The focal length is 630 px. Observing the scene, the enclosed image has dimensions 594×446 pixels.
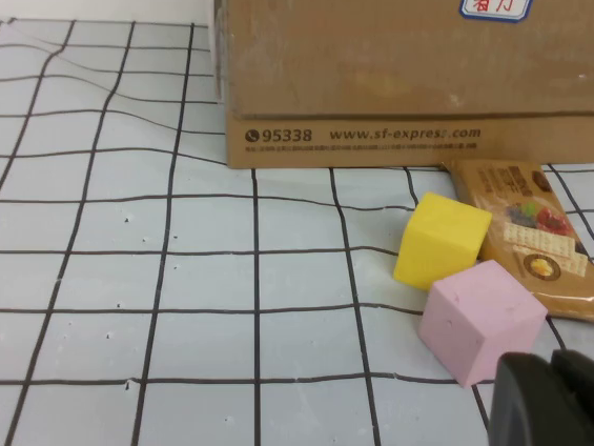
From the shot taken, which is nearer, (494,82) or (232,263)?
(232,263)

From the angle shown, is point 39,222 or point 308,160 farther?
point 308,160

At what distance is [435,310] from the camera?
0.283 m

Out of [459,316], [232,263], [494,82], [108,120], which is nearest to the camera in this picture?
[459,316]

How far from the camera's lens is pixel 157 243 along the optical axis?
336mm

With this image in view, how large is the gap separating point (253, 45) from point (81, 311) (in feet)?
0.524

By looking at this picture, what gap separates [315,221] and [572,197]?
0.530 feet

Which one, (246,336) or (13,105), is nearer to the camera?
(246,336)

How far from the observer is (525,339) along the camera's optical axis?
0.273 metres

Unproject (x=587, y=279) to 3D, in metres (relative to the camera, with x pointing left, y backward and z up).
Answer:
(-0.142, -0.313, -0.028)

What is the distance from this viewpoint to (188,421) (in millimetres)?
258

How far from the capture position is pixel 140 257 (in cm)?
32.8

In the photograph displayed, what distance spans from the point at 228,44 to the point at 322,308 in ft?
0.478

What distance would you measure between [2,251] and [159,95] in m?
0.175

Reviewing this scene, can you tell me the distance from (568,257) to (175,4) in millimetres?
376

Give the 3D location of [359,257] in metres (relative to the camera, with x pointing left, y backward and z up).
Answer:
(-0.033, -0.335, -0.018)

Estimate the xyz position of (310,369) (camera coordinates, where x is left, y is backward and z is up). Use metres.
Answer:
(-0.006, -0.280, -0.065)

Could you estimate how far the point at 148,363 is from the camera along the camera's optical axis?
0.279m

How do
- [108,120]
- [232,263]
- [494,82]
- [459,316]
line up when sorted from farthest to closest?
[108,120] > [494,82] > [232,263] > [459,316]

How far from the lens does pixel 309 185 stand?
0.380 metres

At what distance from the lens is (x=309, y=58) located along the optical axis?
34.2cm

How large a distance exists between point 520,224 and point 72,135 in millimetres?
271

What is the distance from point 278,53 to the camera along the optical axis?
33.9 cm
